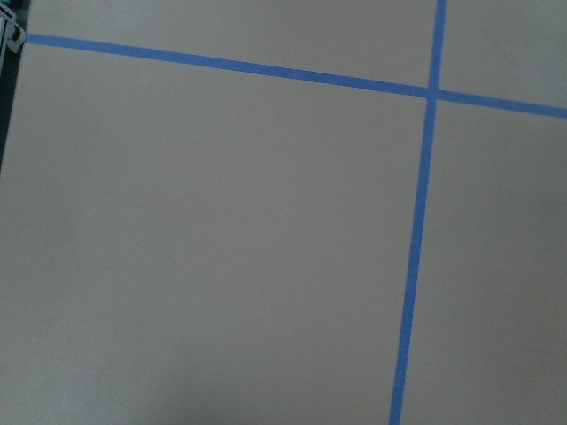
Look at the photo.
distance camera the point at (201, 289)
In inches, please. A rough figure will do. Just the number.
15
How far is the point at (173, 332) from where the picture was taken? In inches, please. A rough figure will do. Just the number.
15
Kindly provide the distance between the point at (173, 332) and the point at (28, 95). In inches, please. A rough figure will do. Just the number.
10
